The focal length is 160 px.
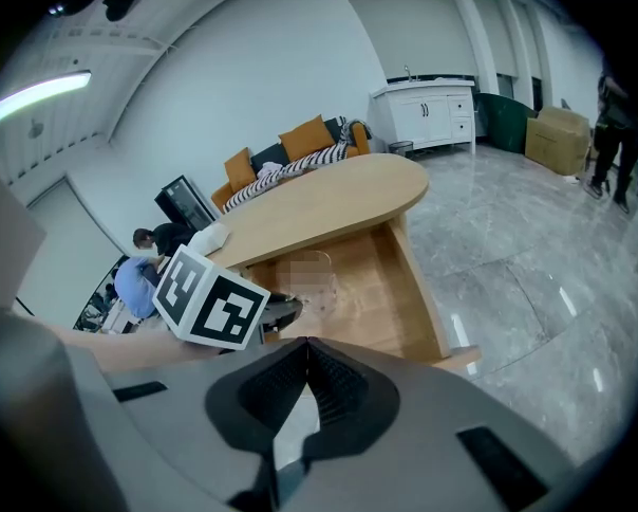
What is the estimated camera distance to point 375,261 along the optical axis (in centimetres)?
33.4

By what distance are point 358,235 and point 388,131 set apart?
1.72 m

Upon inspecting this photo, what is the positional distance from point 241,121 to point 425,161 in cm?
214.0

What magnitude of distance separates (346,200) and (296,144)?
163.1 centimetres

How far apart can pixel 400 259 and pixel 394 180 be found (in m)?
0.19

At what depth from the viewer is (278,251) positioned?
307mm

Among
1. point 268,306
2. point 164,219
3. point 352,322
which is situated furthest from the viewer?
point 164,219

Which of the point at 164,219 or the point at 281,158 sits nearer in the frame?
the point at 281,158

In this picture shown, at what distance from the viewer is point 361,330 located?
0.882ft

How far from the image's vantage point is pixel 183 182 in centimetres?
179.9

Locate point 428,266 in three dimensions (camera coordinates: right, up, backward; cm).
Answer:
(48.3, -4.2, -63.4)

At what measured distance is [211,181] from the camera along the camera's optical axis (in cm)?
194.0

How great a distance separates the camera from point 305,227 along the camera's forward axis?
1.051 feet

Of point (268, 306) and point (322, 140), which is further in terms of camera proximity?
point (322, 140)

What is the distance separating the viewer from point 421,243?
0.73 meters

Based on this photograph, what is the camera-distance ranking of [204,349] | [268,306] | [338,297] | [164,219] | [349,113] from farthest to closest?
[164,219]
[349,113]
[338,297]
[268,306]
[204,349]

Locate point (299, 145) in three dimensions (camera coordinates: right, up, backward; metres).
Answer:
(-0.197, 1.191, -1.522)

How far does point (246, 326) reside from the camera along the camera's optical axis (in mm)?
133

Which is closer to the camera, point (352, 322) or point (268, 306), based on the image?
point (268, 306)

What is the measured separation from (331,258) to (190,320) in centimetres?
31.7

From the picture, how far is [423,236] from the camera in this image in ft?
2.48

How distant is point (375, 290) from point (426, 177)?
27.0cm

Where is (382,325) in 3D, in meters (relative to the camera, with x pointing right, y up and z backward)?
(0.115, -0.122, -0.262)
